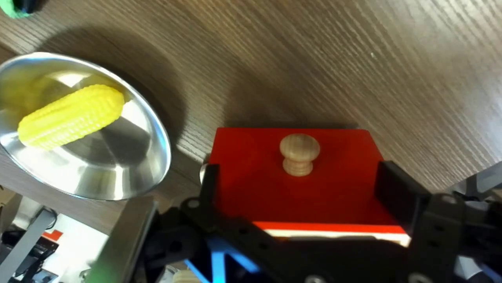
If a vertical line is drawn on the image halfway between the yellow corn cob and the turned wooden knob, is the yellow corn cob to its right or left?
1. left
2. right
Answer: 1. left
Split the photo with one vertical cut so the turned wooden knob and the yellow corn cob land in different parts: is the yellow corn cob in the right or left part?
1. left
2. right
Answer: 1. left
